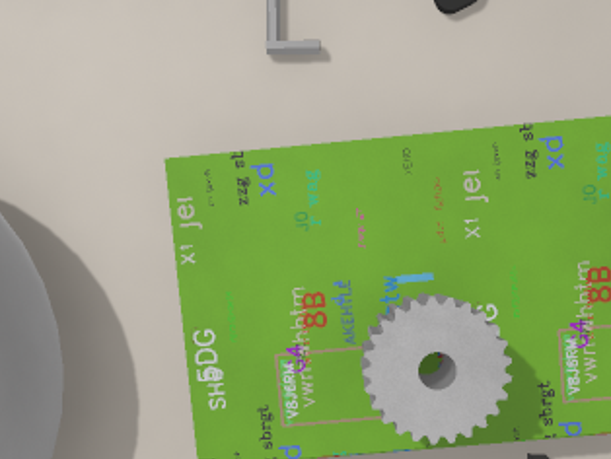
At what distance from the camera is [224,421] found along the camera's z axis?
17.4 cm

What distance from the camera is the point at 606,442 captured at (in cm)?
17.3

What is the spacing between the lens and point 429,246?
0.172 meters

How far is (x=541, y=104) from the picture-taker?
0.189m

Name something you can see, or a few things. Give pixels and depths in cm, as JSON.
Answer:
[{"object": "book", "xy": [386, 238], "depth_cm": 17.4}, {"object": "gear", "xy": [448, 386], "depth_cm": 14.5}]

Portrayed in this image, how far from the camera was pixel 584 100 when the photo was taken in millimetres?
187

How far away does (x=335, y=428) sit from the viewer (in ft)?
0.555

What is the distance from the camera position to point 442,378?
156 millimetres

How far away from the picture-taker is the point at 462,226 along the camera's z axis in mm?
172
